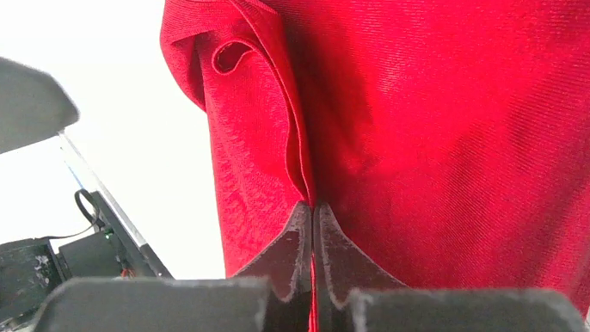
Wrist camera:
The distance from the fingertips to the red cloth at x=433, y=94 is 3 inches.
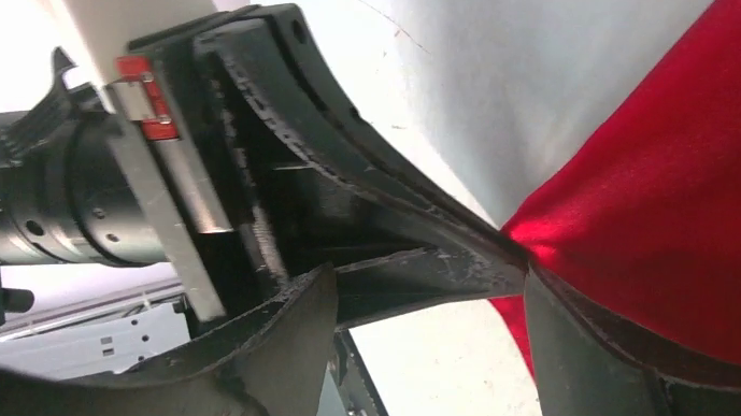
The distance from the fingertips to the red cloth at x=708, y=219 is 3 inches.
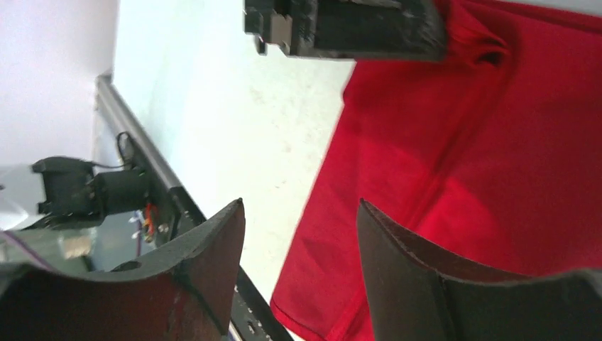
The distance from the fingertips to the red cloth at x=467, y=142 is 4 inches.
